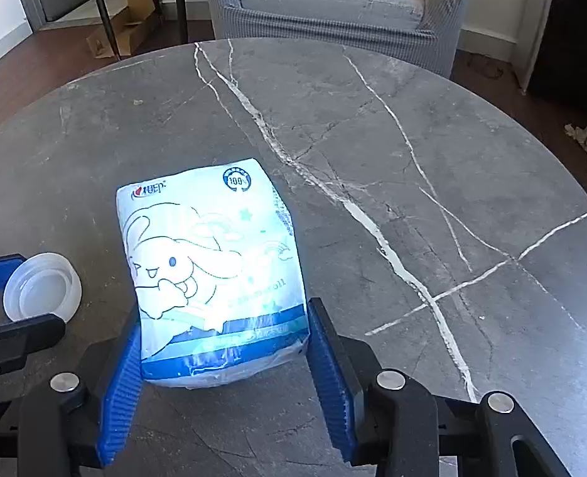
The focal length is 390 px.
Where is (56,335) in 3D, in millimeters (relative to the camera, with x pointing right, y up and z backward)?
(-98, -44, -138)

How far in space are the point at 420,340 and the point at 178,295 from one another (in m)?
0.099

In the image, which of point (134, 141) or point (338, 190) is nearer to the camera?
point (338, 190)

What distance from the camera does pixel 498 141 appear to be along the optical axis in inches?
8.82

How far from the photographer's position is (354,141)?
22.0 centimetres

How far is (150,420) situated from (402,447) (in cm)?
10.2

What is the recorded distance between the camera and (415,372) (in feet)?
0.463

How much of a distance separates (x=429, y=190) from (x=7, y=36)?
2377 millimetres

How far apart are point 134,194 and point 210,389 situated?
0.255ft

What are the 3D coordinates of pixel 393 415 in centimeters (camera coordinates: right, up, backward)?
(2.2, -3.6, -7.3)

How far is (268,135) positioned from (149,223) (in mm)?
124

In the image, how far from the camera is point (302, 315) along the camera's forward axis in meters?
0.116

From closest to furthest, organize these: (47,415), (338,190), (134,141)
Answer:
(47,415) → (338,190) → (134,141)

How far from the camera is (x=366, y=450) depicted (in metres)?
0.070

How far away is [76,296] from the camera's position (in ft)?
0.495

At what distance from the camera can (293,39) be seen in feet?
0.978

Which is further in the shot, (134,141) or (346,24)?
(346,24)

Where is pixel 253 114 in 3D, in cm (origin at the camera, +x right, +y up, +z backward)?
(-2.4, 7.8, -23.5)

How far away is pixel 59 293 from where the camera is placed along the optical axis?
15.3 cm

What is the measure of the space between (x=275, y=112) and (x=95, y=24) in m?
2.012

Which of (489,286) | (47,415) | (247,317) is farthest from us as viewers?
(489,286)

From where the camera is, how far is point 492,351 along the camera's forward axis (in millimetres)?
145

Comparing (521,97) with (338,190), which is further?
(521,97)
